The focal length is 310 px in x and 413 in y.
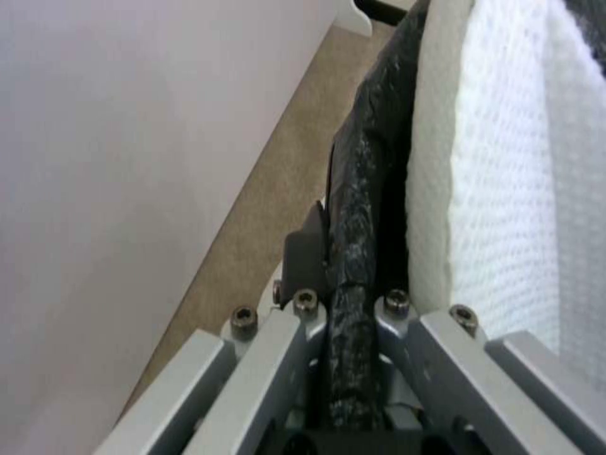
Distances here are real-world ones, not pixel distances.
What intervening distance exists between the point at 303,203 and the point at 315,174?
0.080 m

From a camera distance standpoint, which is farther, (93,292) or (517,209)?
(93,292)

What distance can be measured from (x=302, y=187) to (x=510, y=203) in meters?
0.584

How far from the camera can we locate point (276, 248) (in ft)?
2.045

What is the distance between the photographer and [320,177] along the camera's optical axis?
2.420 feet

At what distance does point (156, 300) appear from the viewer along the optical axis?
1.624 ft

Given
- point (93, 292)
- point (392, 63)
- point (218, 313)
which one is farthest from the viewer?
point (218, 313)

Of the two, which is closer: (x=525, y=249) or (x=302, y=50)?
(x=525, y=249)

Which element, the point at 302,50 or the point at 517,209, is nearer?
the point at 517,209

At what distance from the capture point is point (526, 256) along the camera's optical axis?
151mm

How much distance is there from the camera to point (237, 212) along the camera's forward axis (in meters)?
0.653

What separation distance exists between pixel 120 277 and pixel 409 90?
43.0 centimetres

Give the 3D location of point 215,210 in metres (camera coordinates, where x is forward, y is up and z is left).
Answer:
(0.595, 0.024, 0.165)

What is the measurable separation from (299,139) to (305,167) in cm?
7.4

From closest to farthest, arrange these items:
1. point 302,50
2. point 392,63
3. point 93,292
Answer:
point 392,63 → point 93,292 → point 302,50

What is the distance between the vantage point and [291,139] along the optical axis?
790mm

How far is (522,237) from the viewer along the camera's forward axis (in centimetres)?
14.9

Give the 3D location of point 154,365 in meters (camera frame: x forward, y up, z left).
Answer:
(0.491, -0.164, 0.234)

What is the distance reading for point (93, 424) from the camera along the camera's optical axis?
43.8 centimetres

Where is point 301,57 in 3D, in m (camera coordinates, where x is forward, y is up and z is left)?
(0.813, 0.335, 0.001)

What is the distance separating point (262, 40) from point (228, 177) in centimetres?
20.7

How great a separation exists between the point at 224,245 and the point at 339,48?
69.9 cm

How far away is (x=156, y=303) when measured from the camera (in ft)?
1.628
